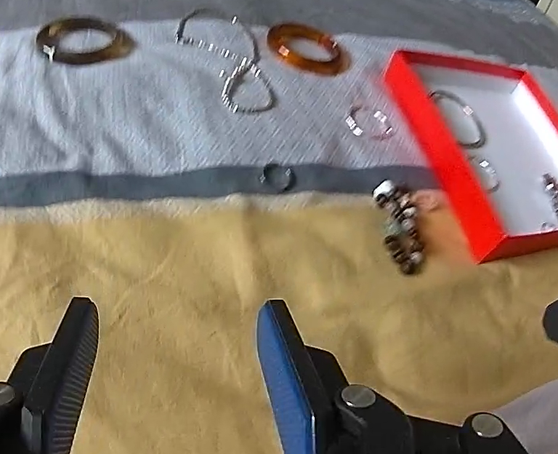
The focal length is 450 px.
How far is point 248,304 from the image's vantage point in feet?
0.80

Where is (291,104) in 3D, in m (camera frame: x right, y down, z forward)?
(0.012, -0.098, 0.353)

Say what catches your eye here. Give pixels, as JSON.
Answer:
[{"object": "brown bangle", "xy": [84, 42]}, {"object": "small ring", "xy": [277, 177]}, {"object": "silver chain", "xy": [240, 53]}, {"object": "amber bangle", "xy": [306, 49]}, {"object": "sparkling silver bracelet", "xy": [369, 122]}]

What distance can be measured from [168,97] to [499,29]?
570mm

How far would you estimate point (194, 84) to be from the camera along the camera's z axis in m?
0.33

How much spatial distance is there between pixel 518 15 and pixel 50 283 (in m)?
0.87

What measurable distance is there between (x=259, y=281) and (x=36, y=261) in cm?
12.5

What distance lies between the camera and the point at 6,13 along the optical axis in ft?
1.12

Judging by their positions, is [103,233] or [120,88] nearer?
[103,233]

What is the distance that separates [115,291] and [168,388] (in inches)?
2.35

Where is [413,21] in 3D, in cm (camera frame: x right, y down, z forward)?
(18.5, -25.5, 52.0)

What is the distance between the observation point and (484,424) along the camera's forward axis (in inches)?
3.00

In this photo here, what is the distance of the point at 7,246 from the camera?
0.716 feet

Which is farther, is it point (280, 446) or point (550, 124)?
point (550, 124)

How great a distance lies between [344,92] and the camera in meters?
0.38

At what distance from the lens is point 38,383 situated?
73mm

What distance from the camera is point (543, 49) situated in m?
0.63

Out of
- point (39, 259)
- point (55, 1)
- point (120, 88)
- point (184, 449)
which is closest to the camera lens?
point (184, 449)
